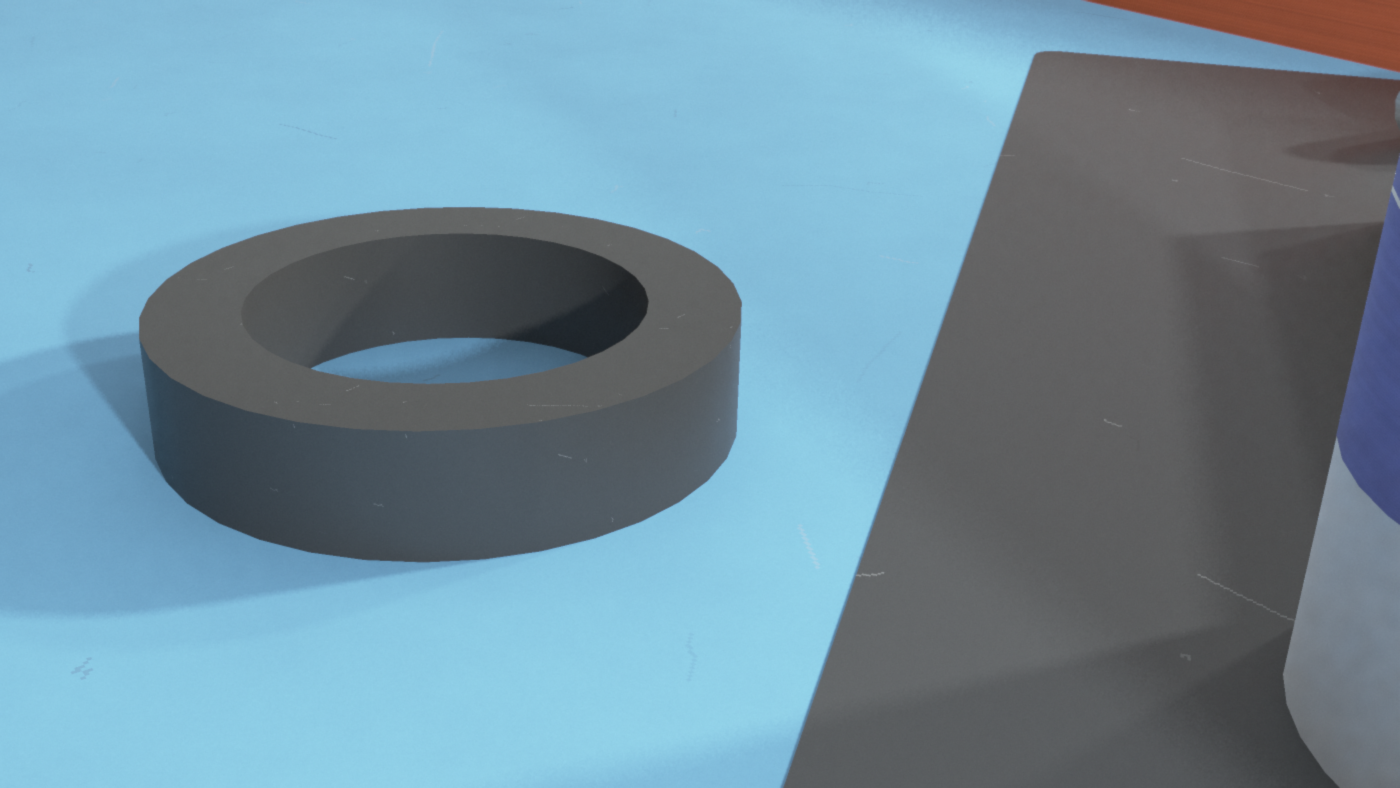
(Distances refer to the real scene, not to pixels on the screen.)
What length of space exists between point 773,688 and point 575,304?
0.125 m

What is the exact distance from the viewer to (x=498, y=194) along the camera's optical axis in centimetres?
43.1

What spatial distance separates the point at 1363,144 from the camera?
0.502 meters

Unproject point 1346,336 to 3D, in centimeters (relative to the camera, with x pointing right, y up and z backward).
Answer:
(14.7, 1.3, -35.4)

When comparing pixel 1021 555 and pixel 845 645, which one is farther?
pixel 1021 555

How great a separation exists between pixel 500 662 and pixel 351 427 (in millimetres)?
45

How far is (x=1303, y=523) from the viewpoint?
10.81 inches

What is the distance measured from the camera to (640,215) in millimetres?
418

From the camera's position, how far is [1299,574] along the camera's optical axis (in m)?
0.259

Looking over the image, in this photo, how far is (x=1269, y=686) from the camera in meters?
0.230

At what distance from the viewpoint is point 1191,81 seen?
22.62 inches

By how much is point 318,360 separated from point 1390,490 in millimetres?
211

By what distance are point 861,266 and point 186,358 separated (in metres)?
0.178

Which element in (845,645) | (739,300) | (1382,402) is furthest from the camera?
(739,300)

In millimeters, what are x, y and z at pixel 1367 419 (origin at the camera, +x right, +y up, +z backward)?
(86, -3, -200)

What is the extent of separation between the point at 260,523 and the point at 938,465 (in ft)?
0.401

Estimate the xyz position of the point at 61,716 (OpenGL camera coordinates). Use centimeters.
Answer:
(-8.9, -4.5, -21.6)

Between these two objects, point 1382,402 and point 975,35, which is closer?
point 1382,402

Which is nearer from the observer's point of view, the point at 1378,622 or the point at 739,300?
the point at 1378,622

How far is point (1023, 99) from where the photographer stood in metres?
0.543

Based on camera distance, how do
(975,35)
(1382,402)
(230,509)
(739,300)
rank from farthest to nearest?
(975,35) > (739,300) > (230,509) > (1382,402)

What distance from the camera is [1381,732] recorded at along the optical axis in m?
0.200

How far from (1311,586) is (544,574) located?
116mm
